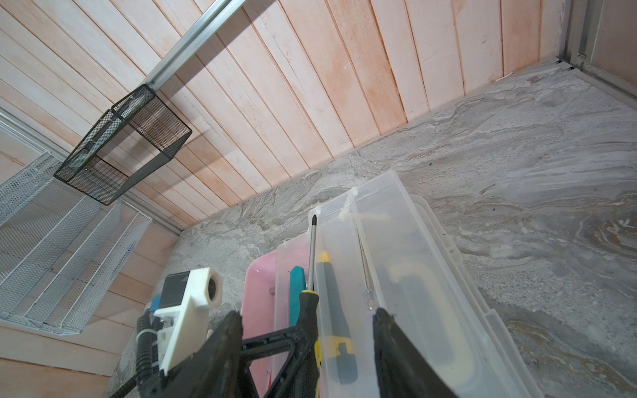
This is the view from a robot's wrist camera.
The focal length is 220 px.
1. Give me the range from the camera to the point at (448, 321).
168 millimetres or so.
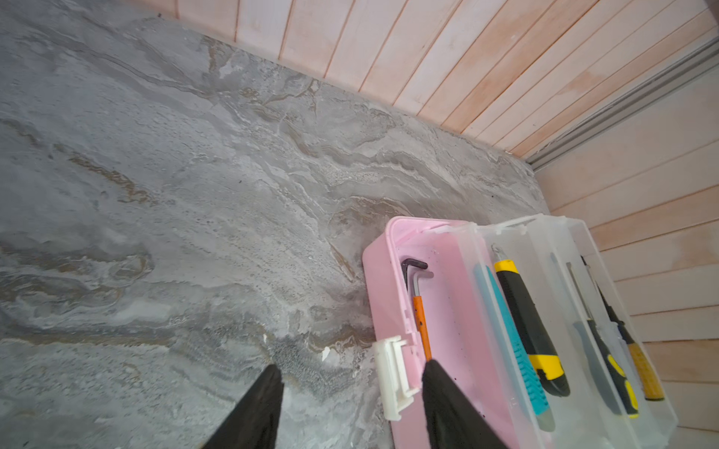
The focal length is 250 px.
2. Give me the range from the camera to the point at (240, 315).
228 millimetres or so.
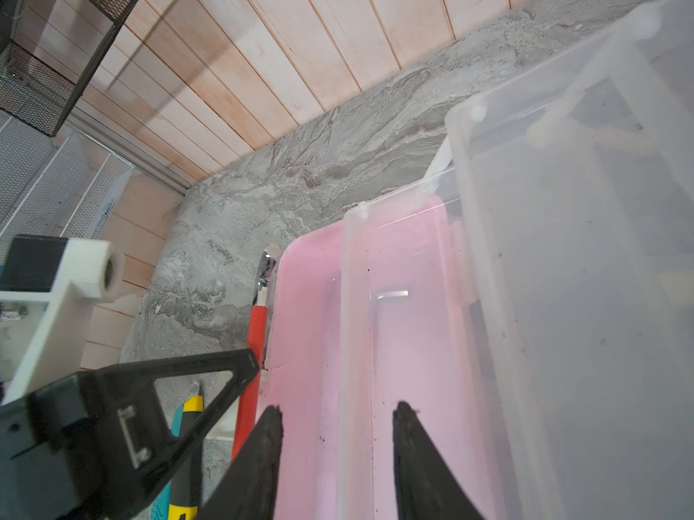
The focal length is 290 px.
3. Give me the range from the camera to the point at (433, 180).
175 millimetres or so.
